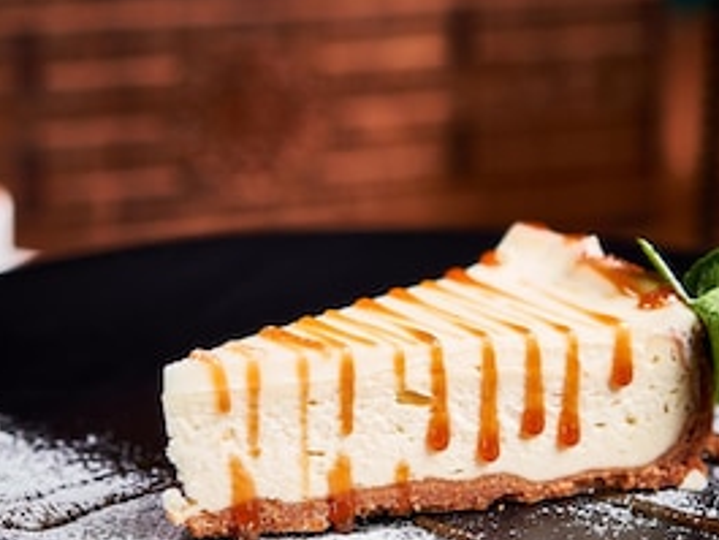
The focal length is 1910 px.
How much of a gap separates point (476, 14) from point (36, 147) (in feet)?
0.86

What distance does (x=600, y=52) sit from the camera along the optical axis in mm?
1137

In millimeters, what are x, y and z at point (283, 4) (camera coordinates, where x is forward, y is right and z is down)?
(1063, -42, -149)

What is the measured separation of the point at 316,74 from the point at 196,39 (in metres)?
0.07

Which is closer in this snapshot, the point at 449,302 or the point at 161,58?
the point at 449,302

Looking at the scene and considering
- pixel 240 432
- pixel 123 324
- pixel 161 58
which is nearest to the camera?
pixel 240 432

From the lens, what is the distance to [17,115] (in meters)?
1.04

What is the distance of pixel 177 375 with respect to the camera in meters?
0.61

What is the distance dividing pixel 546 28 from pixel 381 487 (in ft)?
1.81

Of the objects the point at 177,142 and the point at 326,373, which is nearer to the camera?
the point at 326,373

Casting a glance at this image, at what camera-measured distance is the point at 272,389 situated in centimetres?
61

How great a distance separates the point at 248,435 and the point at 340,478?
0.03 m

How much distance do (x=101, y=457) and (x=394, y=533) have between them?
109 millimetres

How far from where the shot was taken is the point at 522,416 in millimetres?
628

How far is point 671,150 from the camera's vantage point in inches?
50.2

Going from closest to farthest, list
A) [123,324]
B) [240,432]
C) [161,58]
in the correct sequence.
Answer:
[240,432], [123,324], [161,58]

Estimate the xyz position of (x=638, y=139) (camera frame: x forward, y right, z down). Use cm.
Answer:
(116, 17, -8)

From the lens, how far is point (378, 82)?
109cm

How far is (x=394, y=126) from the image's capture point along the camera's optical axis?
110 centimetres

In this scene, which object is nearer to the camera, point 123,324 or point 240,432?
point 240,432

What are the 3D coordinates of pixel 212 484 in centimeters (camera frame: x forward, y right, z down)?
(60, -5, 7)

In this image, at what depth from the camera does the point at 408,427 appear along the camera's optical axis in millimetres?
621

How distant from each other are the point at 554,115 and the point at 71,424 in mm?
539
